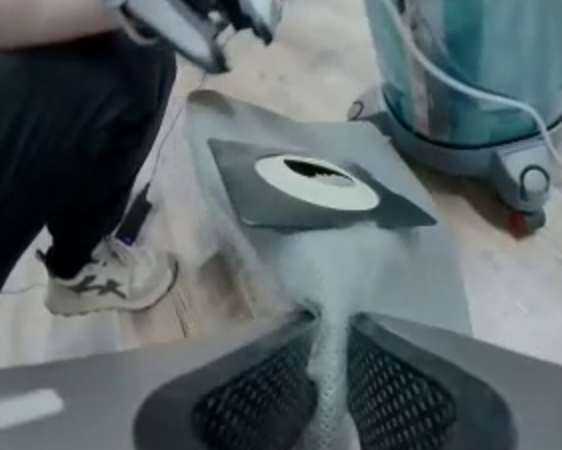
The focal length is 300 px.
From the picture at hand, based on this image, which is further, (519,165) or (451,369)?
(519,165)

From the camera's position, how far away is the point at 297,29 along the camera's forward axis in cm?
90.6

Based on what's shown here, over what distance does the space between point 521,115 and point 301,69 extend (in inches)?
25.06

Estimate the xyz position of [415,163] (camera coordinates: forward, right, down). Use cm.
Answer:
(48.2, 23.2, -10.5)

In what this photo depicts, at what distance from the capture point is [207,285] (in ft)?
1.89

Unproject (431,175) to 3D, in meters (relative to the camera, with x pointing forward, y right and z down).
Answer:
(0.460, 0.251, -0.079)

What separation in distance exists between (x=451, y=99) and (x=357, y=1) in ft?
2.77

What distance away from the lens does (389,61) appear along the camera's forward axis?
0.33m

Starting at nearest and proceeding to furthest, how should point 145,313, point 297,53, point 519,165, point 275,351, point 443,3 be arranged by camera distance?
point 275,351
point 443,3
point 519,165
point 145,313
point 297,53

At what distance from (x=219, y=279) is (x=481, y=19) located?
1.823ft

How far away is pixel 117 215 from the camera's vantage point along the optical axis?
0.50 metres

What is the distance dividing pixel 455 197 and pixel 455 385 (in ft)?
1.44

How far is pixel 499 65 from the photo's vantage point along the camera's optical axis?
0.23 m

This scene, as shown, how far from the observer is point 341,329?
0.358 ft

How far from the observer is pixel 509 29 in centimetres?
19.9

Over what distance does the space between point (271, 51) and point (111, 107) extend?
0.73 metres

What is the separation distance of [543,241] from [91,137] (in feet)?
2.02

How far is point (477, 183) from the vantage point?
0.41 metres

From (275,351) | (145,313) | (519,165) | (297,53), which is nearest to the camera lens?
(275,351)

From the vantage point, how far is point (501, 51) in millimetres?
220

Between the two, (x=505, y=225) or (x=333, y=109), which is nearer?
(x=505, y=225)

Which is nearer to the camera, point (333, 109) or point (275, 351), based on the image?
point (275, 351)

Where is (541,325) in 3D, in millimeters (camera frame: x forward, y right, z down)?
(297, 320, 144)
